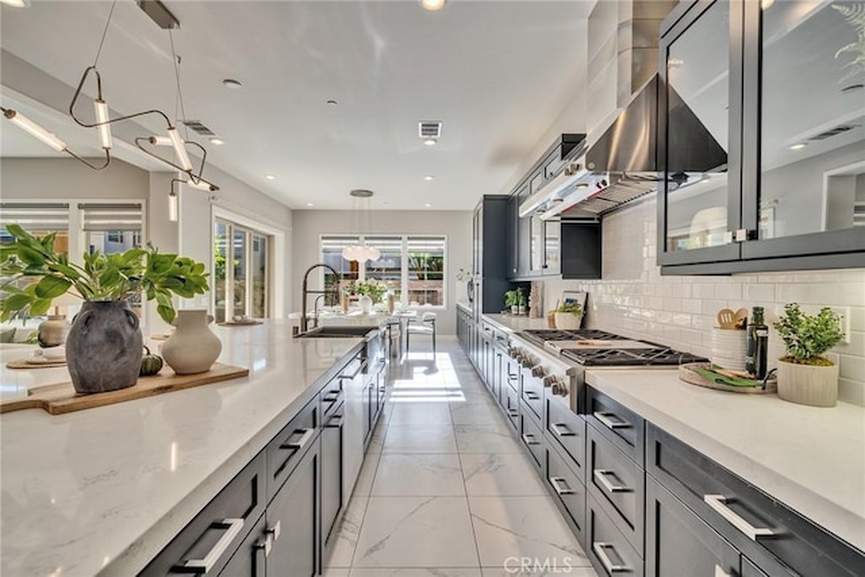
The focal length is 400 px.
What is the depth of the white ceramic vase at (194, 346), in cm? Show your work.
Edge pixels: (191, 309), (191, 374)
True span ≈ 22.6 cm
Span in pixels = 374 - 309 = 65 px
Distance = focal length * true span / span in pixels = 400 * 22.6 / 65 = 139.1 cm
